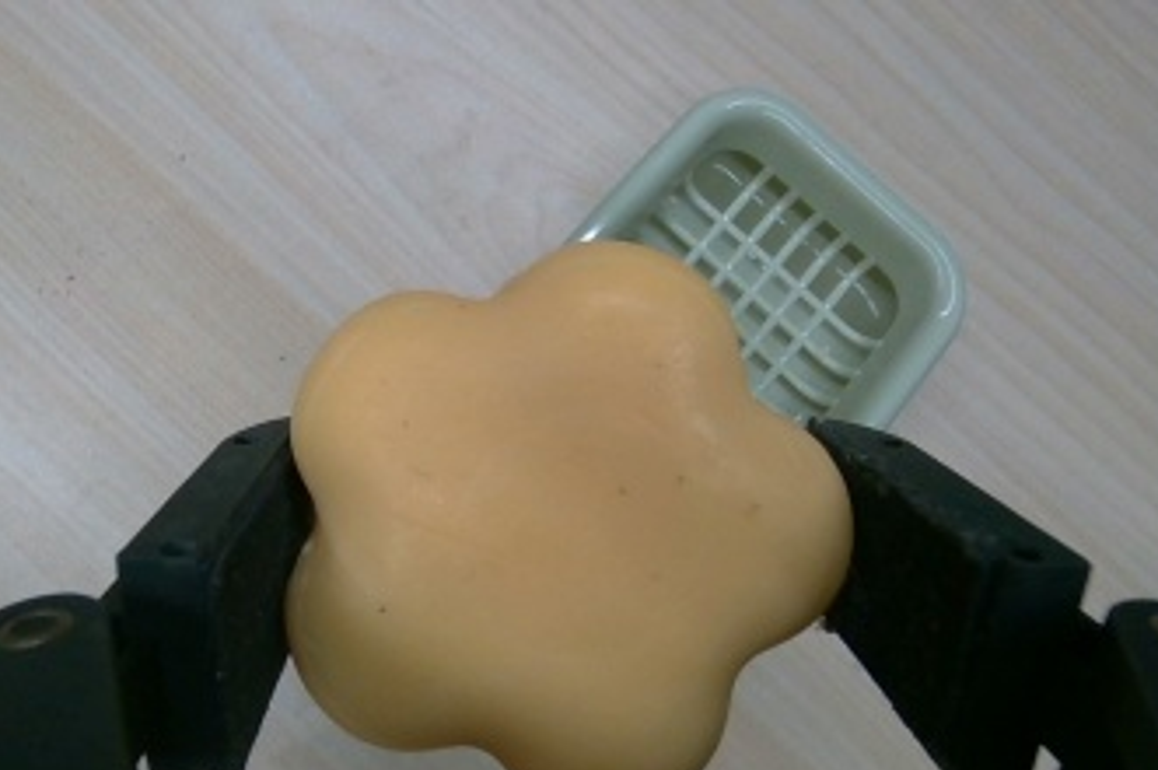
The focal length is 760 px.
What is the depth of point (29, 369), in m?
0.19
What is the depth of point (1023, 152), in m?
0.23
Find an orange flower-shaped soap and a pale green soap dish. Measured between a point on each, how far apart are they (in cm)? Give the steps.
Orange flower-shaped soap: pixel (561, 526), depth ≈ 7.5 cm
Pale green soap dish: pixel (795, 246), depth ≈ 19.9 cm
Difference across the image ≈ 9.2 cm
Depth difference = 19.9 - 7.5 = 12.4 cm
Total distance = √(difference across the image² + depth difference²) = √(9.2² + 12.4²) = 15.4 cm
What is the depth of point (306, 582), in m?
0.08
